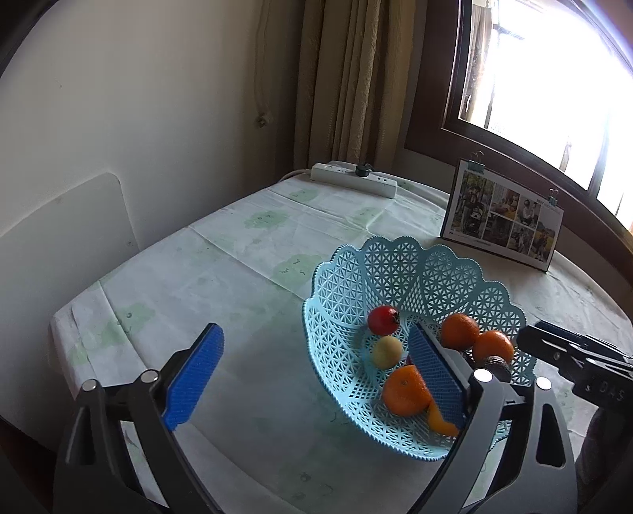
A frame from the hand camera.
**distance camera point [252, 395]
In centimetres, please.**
Maybe 15.6 centimetres.

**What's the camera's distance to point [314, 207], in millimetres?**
About 399 millimetres.

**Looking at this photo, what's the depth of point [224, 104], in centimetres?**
The camera is 54.3 centimetres from point [224, 104].

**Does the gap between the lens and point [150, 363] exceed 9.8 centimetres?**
Yep

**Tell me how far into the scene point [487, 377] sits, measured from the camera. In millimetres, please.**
About 61 millimetres.

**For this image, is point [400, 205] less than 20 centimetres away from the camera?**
Nope

